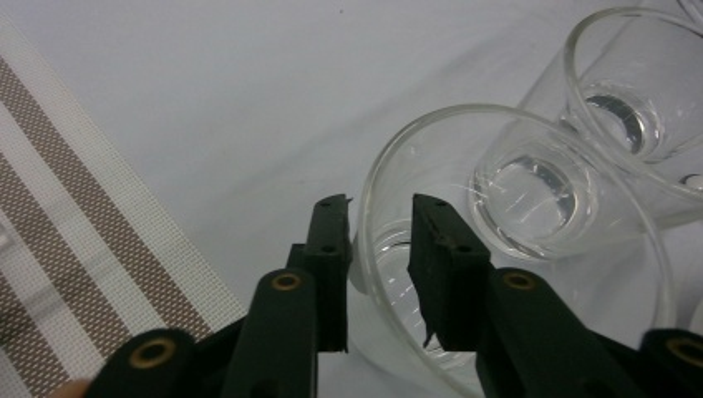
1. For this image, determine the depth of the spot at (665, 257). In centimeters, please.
About 18.0 centimeters
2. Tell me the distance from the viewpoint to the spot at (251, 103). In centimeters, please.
About 18.8 centimeters
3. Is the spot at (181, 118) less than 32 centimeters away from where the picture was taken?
Yep
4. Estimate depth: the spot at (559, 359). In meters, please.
About 0.052 meters
